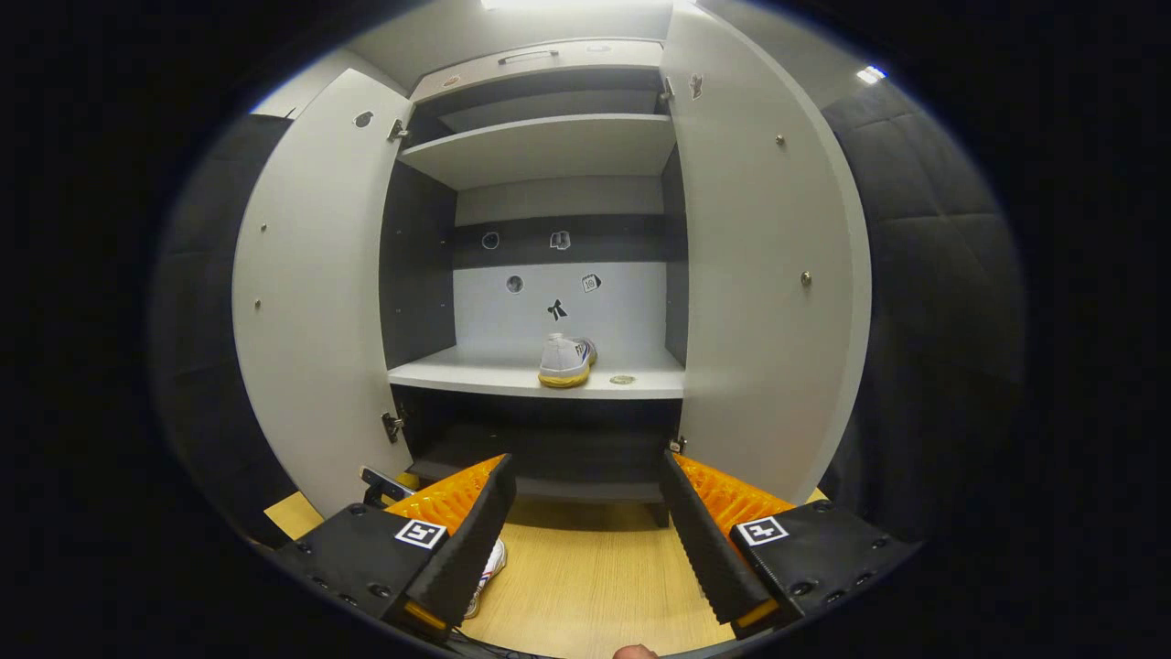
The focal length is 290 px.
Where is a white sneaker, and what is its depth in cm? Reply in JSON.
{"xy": [571, 353], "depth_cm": 37.1}
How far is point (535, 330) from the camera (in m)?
0.63
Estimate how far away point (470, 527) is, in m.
0.07
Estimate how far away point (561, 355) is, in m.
0.37
